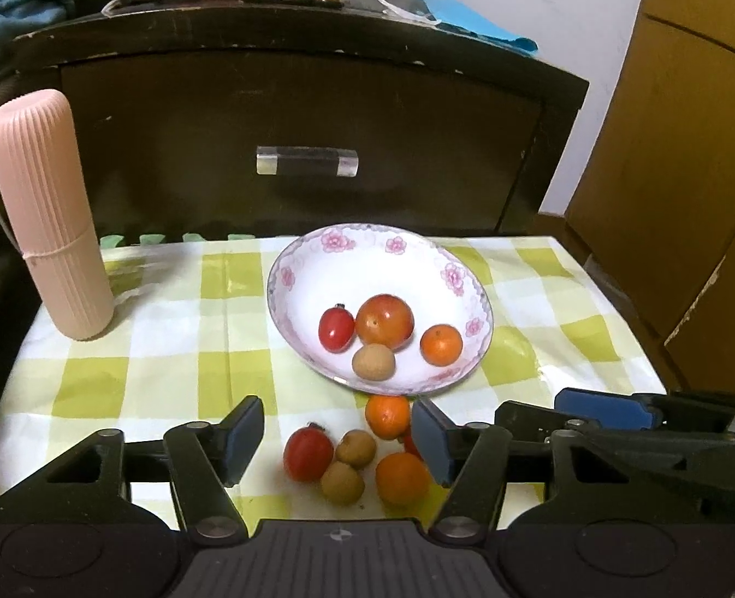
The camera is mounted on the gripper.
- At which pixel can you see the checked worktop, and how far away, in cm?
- (x=167, y=369), 27.1 cm
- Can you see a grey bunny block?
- no
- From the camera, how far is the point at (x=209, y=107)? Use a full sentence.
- The point at (x=209, y=107) has a depth from the camera of 30.1 cm.
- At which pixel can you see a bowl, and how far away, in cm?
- (x=341, y=270), 36.6 cm
